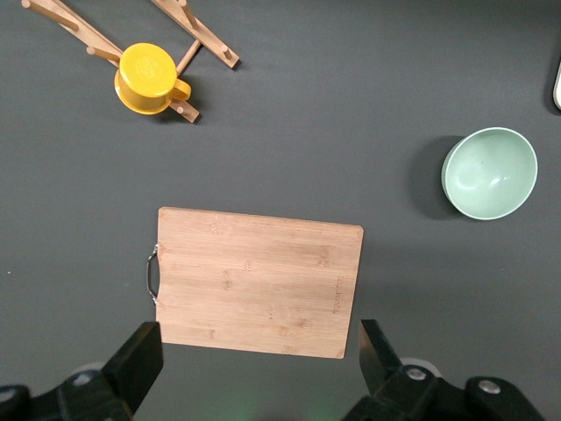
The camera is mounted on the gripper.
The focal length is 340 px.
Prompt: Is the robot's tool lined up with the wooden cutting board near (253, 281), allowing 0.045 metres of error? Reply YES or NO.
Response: NO

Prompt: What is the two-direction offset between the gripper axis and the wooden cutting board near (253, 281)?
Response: left: 0.039 metres, down: 0.085 metres

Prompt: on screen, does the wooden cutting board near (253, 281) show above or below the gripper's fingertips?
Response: above

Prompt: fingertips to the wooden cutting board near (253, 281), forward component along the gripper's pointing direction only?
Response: 0.393 metres

